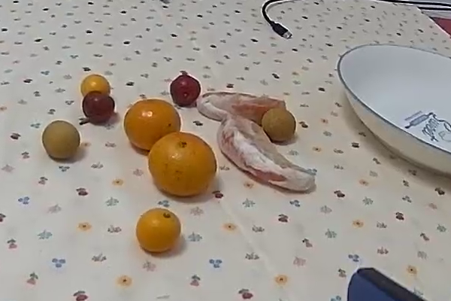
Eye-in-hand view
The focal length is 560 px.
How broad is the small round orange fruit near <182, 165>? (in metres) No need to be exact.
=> 0.04 m
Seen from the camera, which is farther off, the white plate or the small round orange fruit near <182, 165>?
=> the white plate
